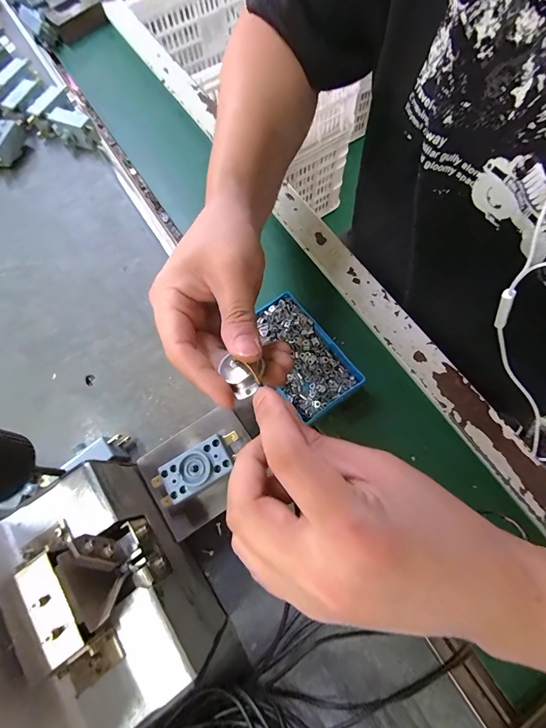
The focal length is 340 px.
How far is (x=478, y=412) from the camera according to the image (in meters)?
0.300

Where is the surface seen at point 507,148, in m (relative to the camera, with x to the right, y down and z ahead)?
(0.142, -0.131, 0.206)

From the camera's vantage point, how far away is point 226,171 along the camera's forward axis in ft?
0.769

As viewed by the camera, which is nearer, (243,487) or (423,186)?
(243,487)

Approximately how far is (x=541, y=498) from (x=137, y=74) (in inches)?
26.78

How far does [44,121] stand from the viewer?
38.1 cm

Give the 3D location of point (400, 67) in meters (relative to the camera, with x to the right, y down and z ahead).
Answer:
(0.087, -0.202, 0.231)

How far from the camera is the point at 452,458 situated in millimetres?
291

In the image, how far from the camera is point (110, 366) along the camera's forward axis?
1.001 feet

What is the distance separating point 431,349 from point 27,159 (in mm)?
488

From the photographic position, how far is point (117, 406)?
0.954 ft

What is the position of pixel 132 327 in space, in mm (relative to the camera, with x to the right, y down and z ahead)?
(-131, -34, 315)

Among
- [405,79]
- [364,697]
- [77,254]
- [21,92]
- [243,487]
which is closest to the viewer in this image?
[243,487]

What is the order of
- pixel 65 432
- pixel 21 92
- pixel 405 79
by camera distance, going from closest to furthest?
pixel 405 79, pixel 65 432, pixel 21 92

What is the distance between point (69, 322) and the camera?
1.050 feet

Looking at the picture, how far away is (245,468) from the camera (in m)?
0.159

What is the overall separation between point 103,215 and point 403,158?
0.296 metres

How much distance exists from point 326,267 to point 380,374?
0.127 m

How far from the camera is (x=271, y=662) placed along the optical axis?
0.216m

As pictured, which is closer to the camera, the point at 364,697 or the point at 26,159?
the point at 364,697

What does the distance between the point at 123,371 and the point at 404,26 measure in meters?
0.320

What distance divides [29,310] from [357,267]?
1.079ft
